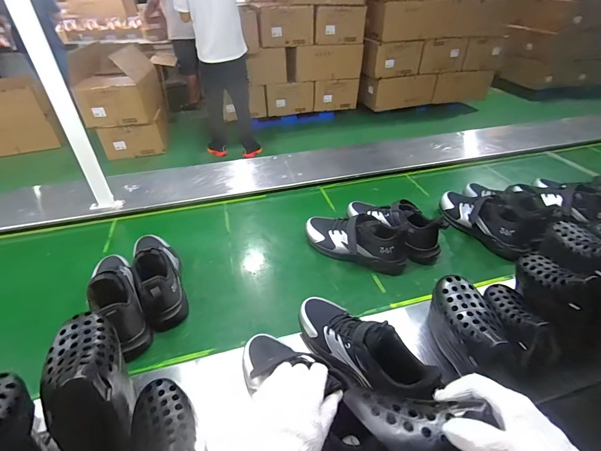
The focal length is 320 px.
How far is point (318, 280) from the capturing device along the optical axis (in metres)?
0.778

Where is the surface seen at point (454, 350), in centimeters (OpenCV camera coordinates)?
(25.3, 20.6, 52.4)

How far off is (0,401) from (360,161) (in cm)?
118.4

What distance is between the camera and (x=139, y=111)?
2.535 m

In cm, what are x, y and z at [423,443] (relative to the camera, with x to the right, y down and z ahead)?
(11.9, 21.0, 30.7)

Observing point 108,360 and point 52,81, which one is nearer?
point 108,360

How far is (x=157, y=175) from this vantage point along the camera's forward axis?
3.747 feet

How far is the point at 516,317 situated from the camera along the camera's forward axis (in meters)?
0.525

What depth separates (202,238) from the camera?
916 mm

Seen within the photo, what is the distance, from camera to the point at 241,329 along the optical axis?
675 millimetres

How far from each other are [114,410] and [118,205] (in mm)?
724

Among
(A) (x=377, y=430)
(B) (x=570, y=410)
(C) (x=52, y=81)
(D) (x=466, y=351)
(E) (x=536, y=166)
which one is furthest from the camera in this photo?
(E) (x=536, y=166)

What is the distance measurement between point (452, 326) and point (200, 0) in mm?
2381

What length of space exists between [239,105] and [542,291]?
2.532m

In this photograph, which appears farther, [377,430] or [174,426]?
[174,426]

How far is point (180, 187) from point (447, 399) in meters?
1.002

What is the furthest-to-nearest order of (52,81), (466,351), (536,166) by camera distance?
(536,166)
(52,81)
(466,351)

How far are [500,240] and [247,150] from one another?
7.670 ft

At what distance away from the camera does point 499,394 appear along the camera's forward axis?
12.55 inches

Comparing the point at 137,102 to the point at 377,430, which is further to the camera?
the point at 137,102

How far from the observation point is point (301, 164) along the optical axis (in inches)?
46.86

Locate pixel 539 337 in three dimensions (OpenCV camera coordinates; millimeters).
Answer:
(384, 180, 511)

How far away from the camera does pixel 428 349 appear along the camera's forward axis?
609mm
